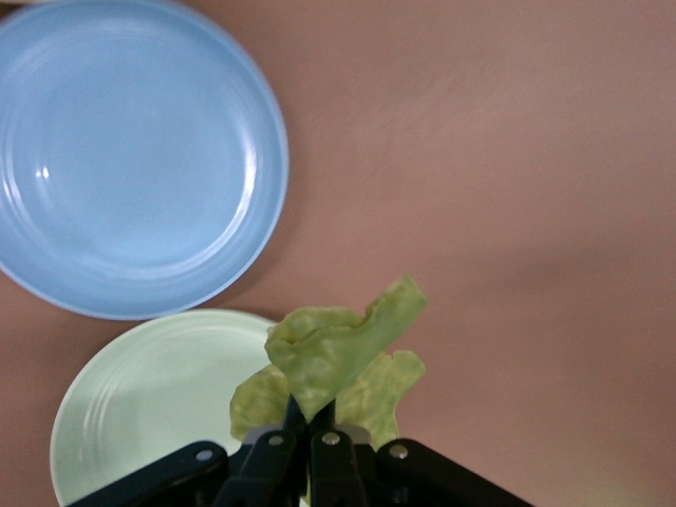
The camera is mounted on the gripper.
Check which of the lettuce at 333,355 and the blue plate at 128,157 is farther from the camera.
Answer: the blue plate
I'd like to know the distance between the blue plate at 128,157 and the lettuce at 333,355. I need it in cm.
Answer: ~19.8 cm
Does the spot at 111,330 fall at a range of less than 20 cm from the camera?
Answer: no
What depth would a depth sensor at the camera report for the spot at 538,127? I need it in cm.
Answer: ~30.0 cm
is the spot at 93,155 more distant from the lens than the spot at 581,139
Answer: no
